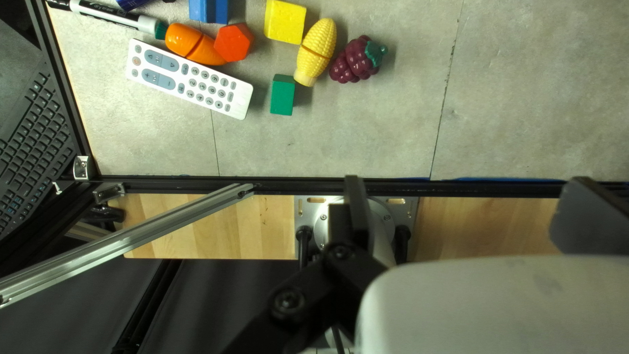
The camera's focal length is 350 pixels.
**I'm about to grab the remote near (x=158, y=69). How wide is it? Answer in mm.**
The physical width of the remote near (x=158, y=69) comes out to 47 millimeters.

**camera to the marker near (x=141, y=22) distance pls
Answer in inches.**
The estimated depth of the marker near (x=141, y=22) from the camera is 15.6 inches.

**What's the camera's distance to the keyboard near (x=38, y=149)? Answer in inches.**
Looking through the camera, the keyboard near (x=38, y=149) is about 24.1 inches away.

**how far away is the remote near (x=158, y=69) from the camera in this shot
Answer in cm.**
From the viewpoint of this photo, the remote near (x=158, y=69) is 41.7 centimeters away.

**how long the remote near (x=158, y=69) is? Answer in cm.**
The physical length of the remote near (x=158, y=69) comes to roughly 14.9 centimeters.

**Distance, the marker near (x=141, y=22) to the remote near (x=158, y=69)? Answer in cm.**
Taking depth into account, the marker near (x=141, y=22) and the remote near (x=158, y=69) are 5.2 centimeters apart.

